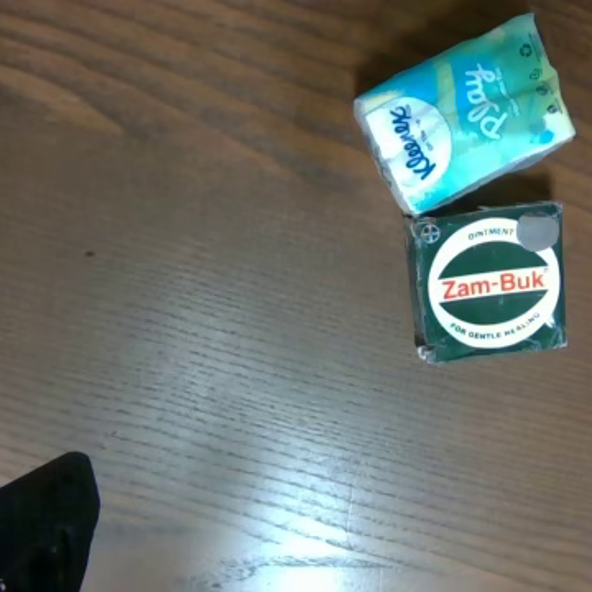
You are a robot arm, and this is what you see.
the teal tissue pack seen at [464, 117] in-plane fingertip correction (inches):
right: 1.7, then up: 1.7
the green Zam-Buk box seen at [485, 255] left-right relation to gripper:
right
